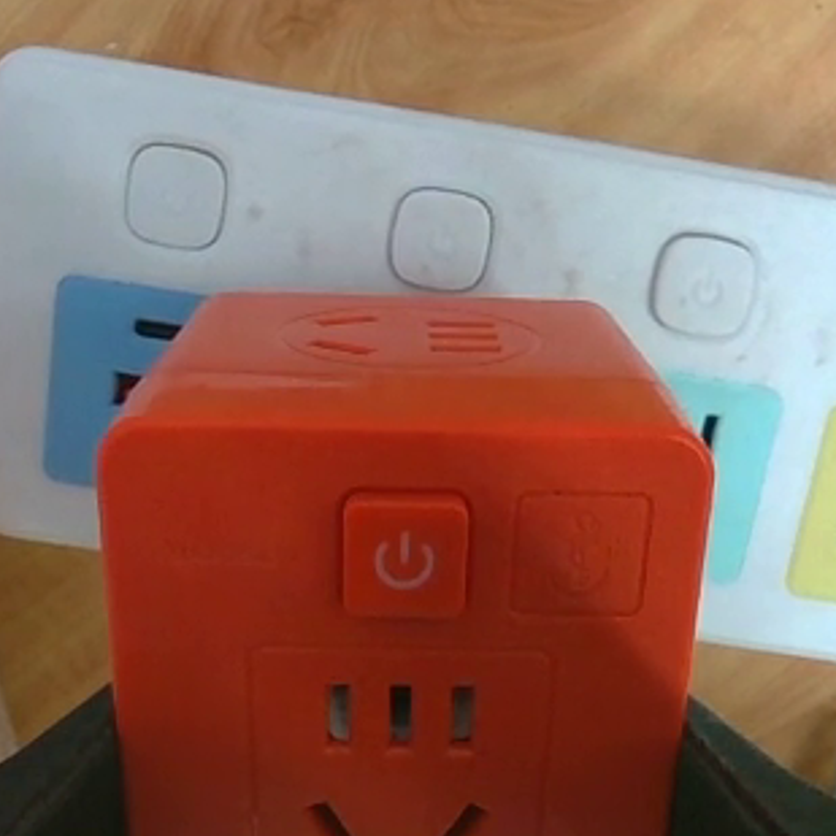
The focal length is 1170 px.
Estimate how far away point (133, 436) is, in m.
0.10
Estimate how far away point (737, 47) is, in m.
0.20
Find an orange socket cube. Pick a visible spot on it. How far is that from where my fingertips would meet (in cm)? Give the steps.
Where the fingertips would meet: at (404, 682), depth ≈ 14.9 cm
Orange socket cube: at (401, 469), depth ≈ 10.6 cm
Ahead = object depth - fingertip depth = 10.6 - 14.9 = -4.3 cm
Right of the fingertips ≈ 0.0 cm
Down from the fingertips ≈ -2.5 cm
Total distance = √(ahead² + right² + down²) = √((-4.3)² + 0.0² + (-2.5)²) = 5.0 cm
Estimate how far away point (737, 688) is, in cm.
23.6
